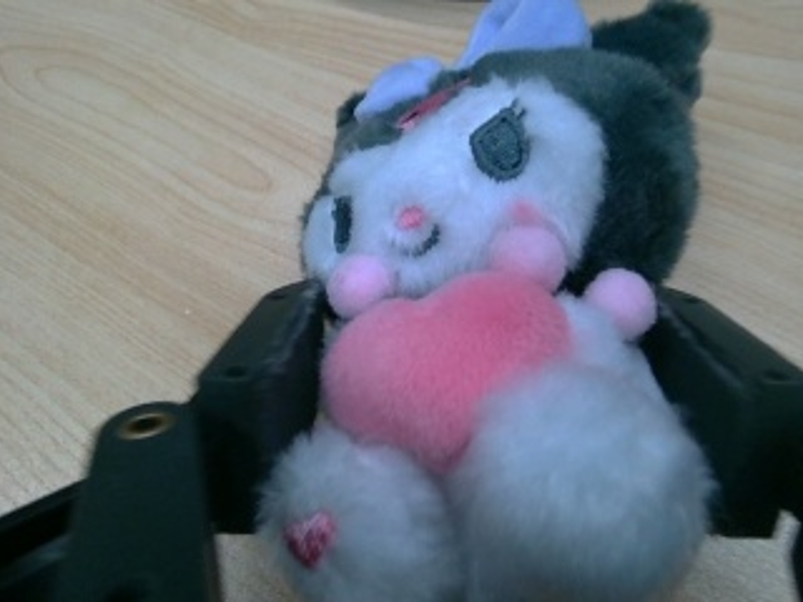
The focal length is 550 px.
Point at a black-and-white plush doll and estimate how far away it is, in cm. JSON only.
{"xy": [493, 477], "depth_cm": 5.5}
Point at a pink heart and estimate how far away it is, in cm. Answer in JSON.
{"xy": [425, 352], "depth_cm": 6.4}
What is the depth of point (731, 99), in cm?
15.8
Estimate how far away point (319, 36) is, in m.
0.183
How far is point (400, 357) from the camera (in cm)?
6.4
